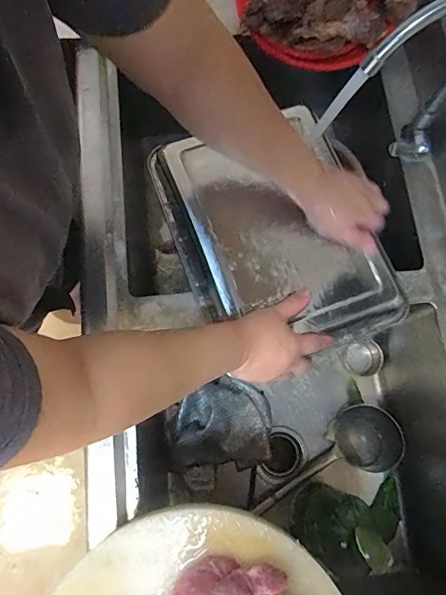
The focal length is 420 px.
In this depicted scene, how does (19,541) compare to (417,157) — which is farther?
(19,541)

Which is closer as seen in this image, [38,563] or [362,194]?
[362,194]

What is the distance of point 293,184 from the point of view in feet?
1.846

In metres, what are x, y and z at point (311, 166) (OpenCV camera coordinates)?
(0.116, -0.171, 0.550)

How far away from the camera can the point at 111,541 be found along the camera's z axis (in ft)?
1.621

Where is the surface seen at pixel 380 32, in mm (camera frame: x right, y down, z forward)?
(250, -421, 668)

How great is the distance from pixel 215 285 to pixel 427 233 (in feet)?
1.137

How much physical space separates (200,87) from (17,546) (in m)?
1.336

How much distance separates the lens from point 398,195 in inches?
27.87

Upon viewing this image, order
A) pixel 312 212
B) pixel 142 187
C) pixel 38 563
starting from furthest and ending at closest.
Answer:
pixel 38 563, pixel 142 187, pixel 312 212

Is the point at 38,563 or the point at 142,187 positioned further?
the point at 38,563

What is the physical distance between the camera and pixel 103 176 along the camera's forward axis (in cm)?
66.3

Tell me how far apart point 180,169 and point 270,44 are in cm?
26.8

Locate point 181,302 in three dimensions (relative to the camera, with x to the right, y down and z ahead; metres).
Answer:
(-0.061, 0.007, 0.622)

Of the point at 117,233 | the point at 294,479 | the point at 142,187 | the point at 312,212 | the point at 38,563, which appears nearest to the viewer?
the point at 312,212

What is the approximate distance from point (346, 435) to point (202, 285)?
463 mm

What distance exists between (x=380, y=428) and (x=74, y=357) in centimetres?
65.7

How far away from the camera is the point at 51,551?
3.943ft

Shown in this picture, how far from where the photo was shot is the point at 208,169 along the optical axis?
0.636m

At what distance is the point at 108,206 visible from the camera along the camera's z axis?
0.656 m

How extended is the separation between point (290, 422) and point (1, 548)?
97.8cm

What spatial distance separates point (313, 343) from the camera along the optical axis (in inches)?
21.50

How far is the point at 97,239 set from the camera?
0.636m
